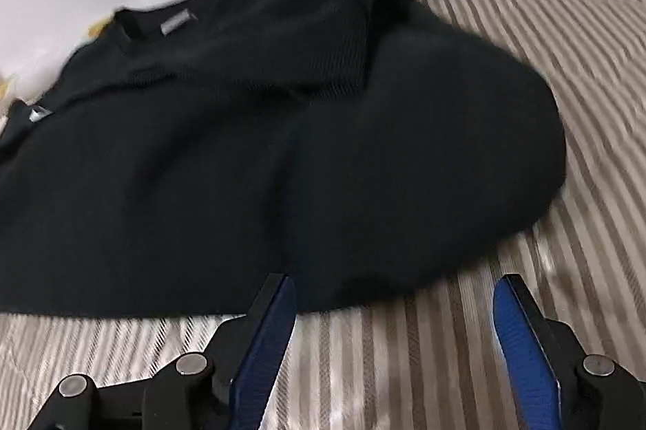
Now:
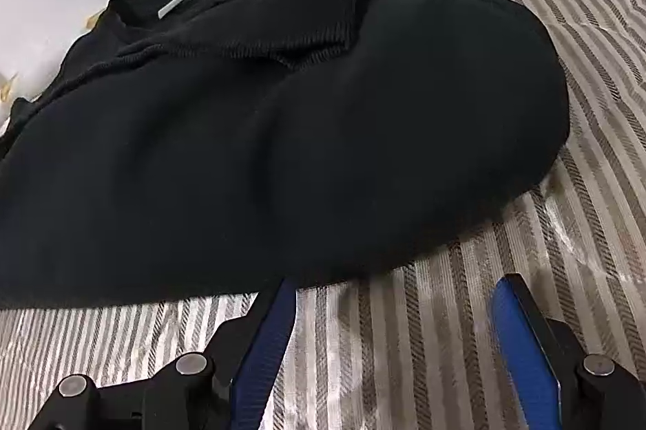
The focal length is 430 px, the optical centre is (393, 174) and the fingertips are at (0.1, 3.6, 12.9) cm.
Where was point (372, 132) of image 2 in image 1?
[384, 174]
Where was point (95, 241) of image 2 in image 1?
[102, 256]
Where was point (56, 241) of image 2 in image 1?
[61, 252]
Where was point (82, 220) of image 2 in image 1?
[91, 235]
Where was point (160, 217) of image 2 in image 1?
[172, 238]
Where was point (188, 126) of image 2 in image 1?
[205, 154]
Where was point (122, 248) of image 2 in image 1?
[131, 265]
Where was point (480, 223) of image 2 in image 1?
[477, 260]
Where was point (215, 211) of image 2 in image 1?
[228, 237]
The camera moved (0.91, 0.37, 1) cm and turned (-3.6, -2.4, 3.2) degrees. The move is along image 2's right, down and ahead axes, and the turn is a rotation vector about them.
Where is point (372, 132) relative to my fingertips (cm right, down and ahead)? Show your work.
Match in image 1: (384, 174)
Lens distortion: small
With the camera's turn undone = (384, 174) rotated by (3.6, 2.4, -3.2) degrees = (401, 147)
Disparity in x = 401 − 372 = 29 px
Pixels from centre = 401 − 393 = 8 px
Depth = (focal length × move right − pixels from centre × move ahead) / disparity = (430 × 0.91 − 8 × 1) / 29 = (391.3 − 8) / 29 = 383.3 / 29 = 13.2 cm
Right of the camera = (x − centre x) × depth / focal length = (372 − 393) × 13.2 / 430 = -0.6 cm
Down from the camera = (y − centre y) × depth / focal length = (132 − 174) × 13.2 / 430 = -1.3 cm
From the fingertips = (right, down, depth) − fingertips = (-0.6, -1.3, 13.2) − (0.1, 3.6, 12.9) = (-0.7, -4.9, 0.3) cm
If I closed now, would that point be between the fingertips? no
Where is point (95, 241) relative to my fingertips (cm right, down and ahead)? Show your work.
Match in image 1: (102, 256)
Lens distortion: too large to triangulate
Depth ≈ 14.1 cm
Right of the camera ≈ -12.0 cm
Down from the camera ≈ 2.7 cm
From the fingertips = (right, down, depth) − fingertips = (-12.0, 2.7, 14.1) − (0.1, 3.6, 12.9) = (-12.1, -0.9, 1.2) cm
If I closed now, would that point be between the fingertips? no
